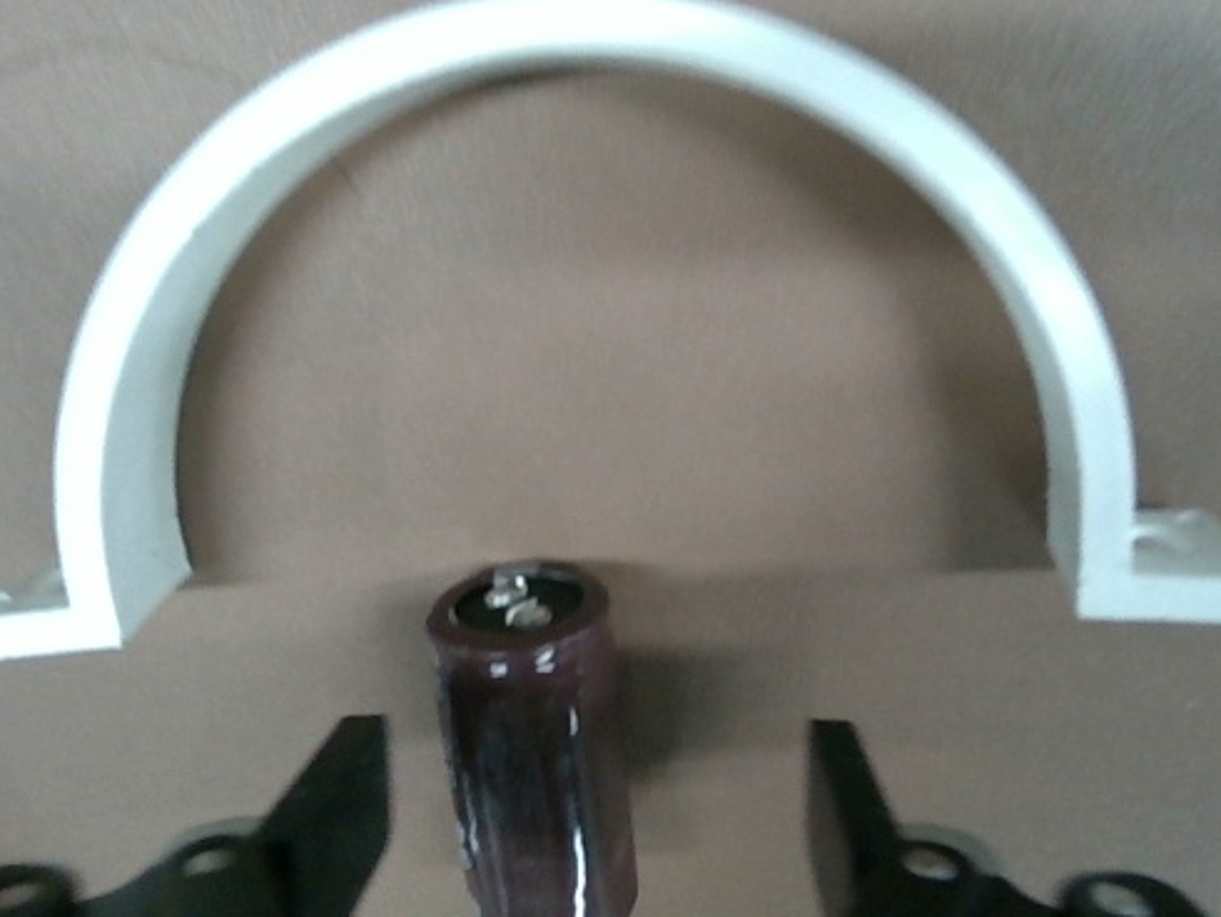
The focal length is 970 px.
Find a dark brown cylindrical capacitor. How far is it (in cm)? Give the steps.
Position in the image: (529, 671)
Opposite edges: (452, 775), (624, 749)
Apparent size = √((624 − 452)² + (775 − 749)²) = 174 px
Physical size ≈ 2.8 cm
Depth = focal length × physical size / apparent size = 970 × 2.8 / 174 = 15.6 cm
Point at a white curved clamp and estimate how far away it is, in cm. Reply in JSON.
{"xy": [1132, 564], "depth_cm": 14.2}
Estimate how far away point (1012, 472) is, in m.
0.16
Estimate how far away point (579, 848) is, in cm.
15.3
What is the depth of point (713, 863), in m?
0.19
